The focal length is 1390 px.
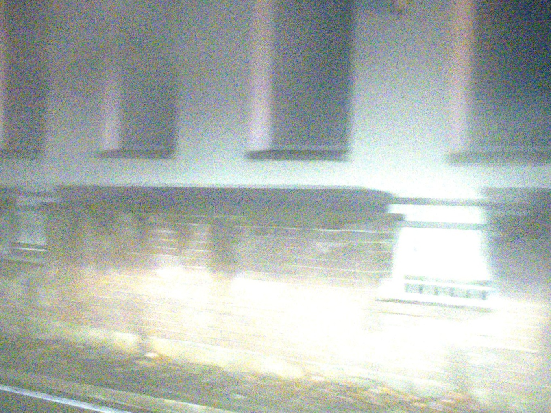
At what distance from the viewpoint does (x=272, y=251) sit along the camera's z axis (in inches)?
387

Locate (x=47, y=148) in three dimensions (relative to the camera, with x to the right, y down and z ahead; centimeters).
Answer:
(-243, -61, 1486)

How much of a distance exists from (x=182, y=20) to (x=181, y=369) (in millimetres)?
3945

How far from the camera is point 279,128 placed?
471 inches

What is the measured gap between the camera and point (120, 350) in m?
11.3

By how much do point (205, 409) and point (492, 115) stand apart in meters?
3.03

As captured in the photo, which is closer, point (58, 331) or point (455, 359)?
point (455, 359)

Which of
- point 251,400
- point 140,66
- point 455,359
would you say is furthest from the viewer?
point 140,66

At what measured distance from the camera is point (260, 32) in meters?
11.9

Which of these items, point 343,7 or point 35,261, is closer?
point 343,7

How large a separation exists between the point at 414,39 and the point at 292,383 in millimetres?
2791

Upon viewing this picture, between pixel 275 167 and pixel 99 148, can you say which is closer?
pixel 275 167

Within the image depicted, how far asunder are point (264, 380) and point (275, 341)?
28 cm

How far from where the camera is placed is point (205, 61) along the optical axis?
41.2ft

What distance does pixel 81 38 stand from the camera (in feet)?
46.1

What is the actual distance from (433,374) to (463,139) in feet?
7.21

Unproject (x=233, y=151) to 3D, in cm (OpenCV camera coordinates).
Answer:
(-37, -48, 1218)

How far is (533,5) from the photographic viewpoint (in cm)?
990

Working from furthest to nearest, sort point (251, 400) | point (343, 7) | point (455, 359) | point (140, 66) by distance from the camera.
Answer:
point (140, 66), point (343, 7), point (251, 400), point (455, 359)

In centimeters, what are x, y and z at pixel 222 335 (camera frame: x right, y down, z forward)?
(-39, 94, 1029)

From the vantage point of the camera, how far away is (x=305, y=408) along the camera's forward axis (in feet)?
28.9

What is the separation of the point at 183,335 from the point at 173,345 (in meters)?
0.13

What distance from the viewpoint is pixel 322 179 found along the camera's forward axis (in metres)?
11.3
